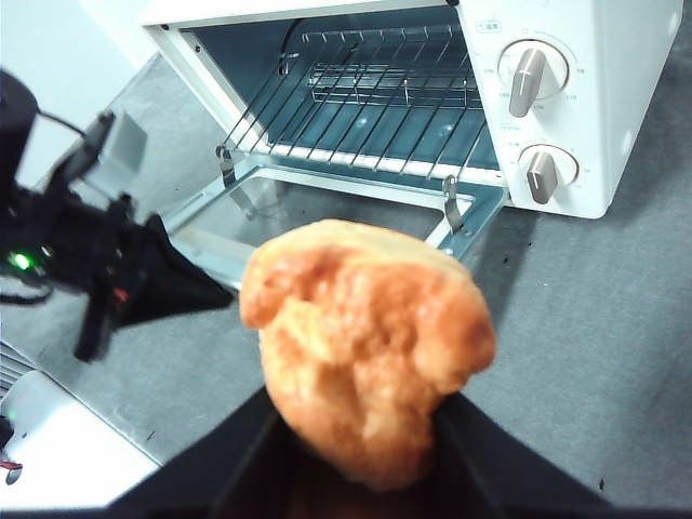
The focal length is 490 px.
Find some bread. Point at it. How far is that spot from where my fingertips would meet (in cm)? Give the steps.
Where the fingertips would meet: at (358, 375), depth ~ 12.3 cm
Bread: at (363, 345), depth ~ 8.4 cm
Forward = object depth - fingertip depth = 8.4 - 12.3 = -3.9 cm
Right of the fingertips ~ 0.1 cm
Down from the fingertips ~ -1.5 cm
Straight-line distance = sqrt(forward**2 + right**2 + down**2) = sqrt((-3.9)**2 + 0.1**2 + (-1.5)**2) = 4.2 cm
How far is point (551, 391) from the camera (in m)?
0.31
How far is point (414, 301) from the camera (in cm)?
8.5
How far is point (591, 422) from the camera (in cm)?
29.5
